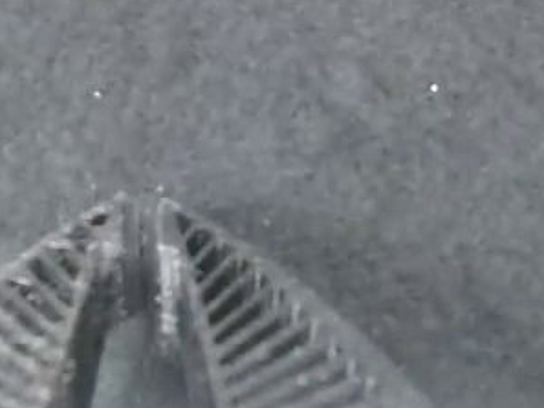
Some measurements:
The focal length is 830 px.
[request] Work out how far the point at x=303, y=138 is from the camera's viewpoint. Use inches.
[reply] Approximately 6 in
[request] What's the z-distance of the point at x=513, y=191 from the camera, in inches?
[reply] Approximately 6 in
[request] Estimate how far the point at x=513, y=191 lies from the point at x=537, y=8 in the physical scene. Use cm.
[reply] Approximately 3 cm
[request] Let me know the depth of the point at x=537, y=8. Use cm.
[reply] Approximately 15 cm
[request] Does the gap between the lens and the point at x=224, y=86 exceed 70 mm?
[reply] Yes
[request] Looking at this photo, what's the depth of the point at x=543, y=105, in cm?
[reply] Approximately 15 cm
